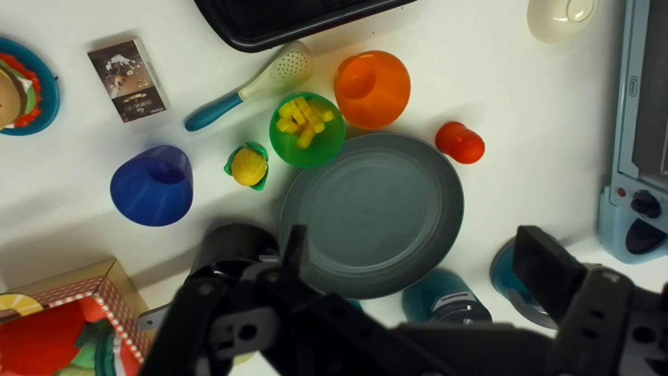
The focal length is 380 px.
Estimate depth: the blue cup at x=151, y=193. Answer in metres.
0.44 m
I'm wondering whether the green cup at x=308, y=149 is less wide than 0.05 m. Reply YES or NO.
NO
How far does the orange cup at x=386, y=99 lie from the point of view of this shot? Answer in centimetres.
43 cm
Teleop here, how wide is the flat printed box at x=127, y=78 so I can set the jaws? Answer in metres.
0.05 m
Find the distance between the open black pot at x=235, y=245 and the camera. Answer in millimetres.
442 mm
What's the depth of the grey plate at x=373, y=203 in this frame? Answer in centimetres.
53 cm
